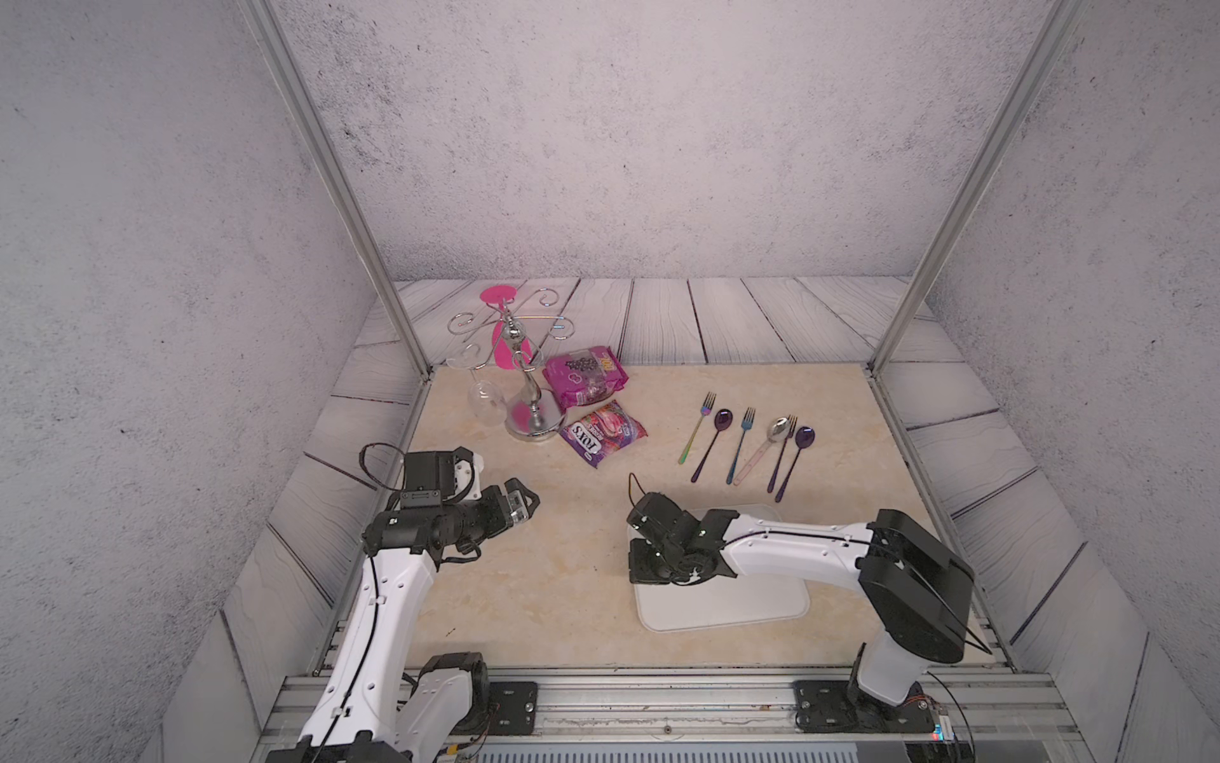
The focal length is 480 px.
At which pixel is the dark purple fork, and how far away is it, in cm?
(792, 420), 111.0 cm
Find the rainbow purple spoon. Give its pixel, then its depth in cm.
(722, 421), 110.9 cm
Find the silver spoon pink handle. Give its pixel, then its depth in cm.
(778, 430), 108.3 cm
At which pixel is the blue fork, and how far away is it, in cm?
(748, 417), 112.6 cm
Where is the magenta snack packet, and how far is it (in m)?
(590, 374), 1.133 m
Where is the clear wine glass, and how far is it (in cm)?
(487, 405), 94.5 cm
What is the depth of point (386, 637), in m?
0.450
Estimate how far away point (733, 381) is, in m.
1.212
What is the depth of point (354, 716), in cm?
40.1
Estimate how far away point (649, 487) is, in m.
1.010
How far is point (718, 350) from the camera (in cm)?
124.2
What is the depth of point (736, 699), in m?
0.758
